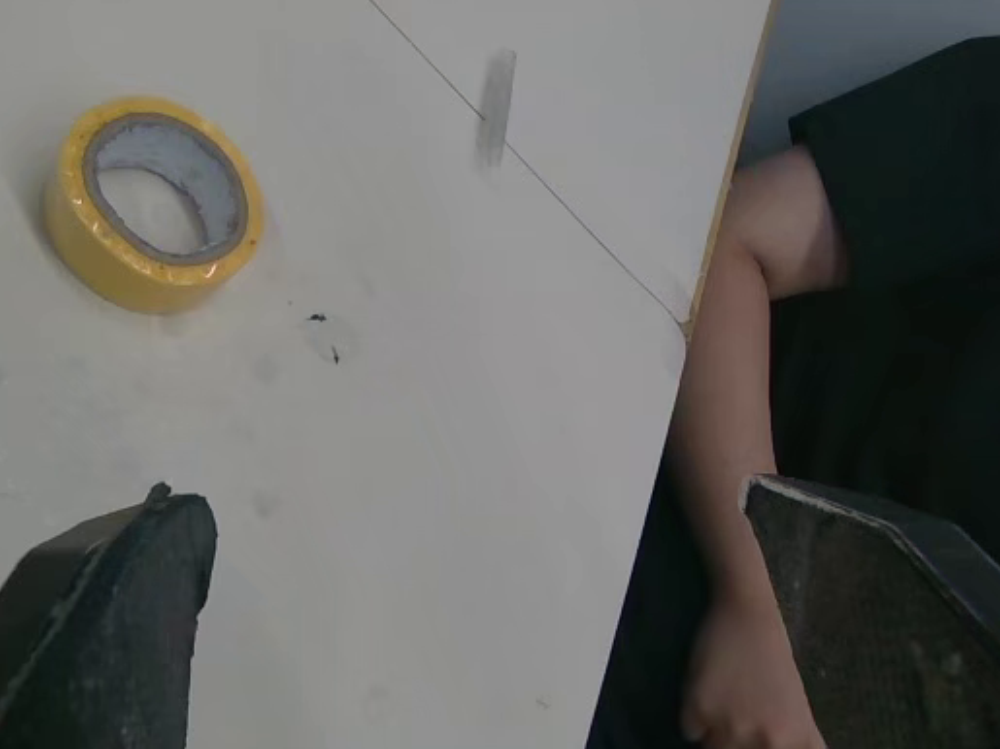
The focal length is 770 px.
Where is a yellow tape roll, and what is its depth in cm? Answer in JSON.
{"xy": [150, 134], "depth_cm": 18.3}
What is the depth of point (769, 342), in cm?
50.0
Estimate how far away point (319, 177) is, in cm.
23.3
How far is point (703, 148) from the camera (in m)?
0.424
